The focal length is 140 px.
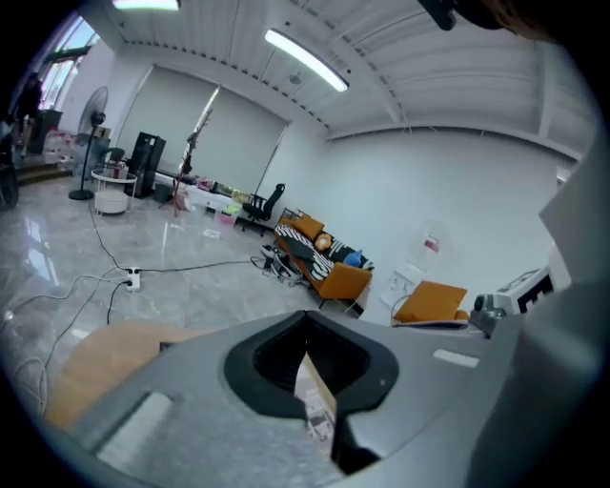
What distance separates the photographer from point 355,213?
2151 mm

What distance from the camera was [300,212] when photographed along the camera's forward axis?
295.9 cm

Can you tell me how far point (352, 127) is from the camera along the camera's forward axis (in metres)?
2.497

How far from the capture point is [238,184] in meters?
2.929

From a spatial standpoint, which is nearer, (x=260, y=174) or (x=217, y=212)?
(x=217, y=212)

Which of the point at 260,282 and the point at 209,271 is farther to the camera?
the point at 260,282

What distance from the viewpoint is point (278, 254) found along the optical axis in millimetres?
1930

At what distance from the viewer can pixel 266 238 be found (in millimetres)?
2815

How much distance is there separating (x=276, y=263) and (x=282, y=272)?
0.138 meters

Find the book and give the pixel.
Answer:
(315, 400)

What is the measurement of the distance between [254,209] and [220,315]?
2.270m

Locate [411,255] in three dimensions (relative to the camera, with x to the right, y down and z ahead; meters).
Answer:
(1.073, 0.105, 1.259)

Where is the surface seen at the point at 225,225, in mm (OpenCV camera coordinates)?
(-1430, -364, 2417)

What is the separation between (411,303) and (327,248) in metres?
1.528

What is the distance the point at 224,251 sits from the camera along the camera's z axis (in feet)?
5.355

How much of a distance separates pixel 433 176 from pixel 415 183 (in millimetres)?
239

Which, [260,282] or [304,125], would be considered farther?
[304,125]

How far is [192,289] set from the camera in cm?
90.7
